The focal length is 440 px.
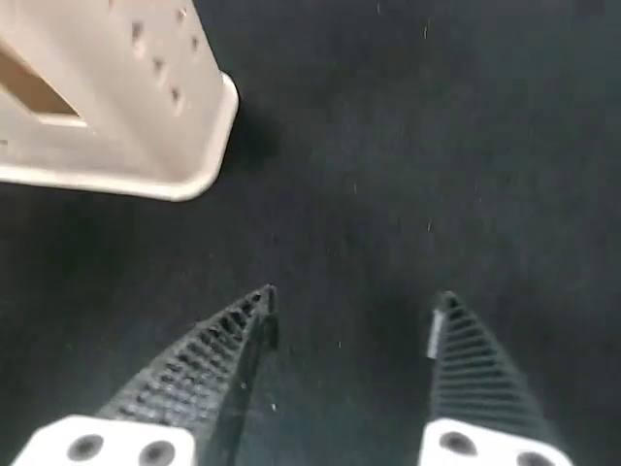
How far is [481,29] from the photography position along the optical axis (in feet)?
0.678

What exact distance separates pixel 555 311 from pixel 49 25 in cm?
18.6

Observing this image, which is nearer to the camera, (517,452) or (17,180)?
(517,452)

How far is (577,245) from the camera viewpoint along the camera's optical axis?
167mm

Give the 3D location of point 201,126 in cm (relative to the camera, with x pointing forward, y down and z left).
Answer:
(19.6, -4.5, 4.6)

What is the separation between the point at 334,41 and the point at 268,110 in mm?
48

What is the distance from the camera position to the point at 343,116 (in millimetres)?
203

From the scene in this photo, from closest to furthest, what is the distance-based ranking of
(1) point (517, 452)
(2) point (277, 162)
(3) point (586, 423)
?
(1) point (517, 452), (3) point (586, 423), (2) point (277, 162)

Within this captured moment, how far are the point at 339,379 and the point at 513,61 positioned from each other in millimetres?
156

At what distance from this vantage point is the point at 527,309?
0.531 ft

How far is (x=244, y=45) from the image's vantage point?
0.227 m

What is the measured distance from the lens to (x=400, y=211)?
183 millimetres

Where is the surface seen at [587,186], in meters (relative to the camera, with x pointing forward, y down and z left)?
(0.172, -0.016, -0.110)

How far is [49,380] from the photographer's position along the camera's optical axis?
0.612 ft

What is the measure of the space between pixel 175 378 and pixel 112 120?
0.347 ft

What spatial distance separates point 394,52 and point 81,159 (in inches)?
6.02

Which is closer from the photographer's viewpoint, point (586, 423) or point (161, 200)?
point (586, 423)

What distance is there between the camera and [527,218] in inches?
6.81

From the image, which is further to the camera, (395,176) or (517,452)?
(395,176)

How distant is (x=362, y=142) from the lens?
0.196 m

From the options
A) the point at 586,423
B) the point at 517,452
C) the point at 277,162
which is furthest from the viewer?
the point at 277,162

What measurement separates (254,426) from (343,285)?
0.063m

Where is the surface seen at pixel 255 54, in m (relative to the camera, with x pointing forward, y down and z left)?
(0.224, -0.087, 0.025)
